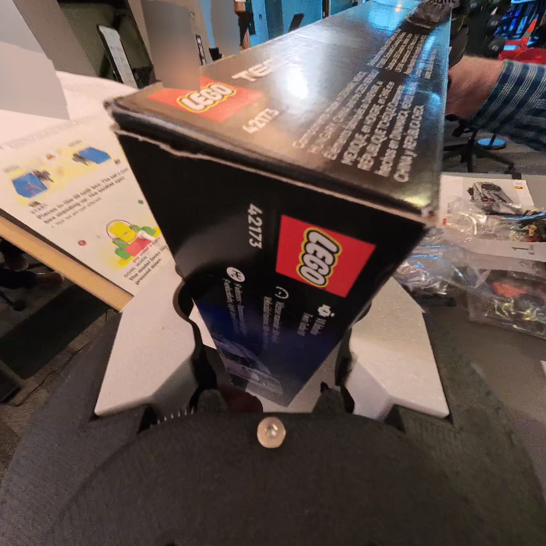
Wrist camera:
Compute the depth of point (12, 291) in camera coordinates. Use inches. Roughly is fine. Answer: 68 in
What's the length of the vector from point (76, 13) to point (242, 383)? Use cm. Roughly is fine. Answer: 757 cm
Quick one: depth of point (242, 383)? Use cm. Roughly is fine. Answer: 19 cm
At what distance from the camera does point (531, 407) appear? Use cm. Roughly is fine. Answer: 29 cm
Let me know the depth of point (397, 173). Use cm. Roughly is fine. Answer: 4 cm
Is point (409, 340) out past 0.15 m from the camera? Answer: no
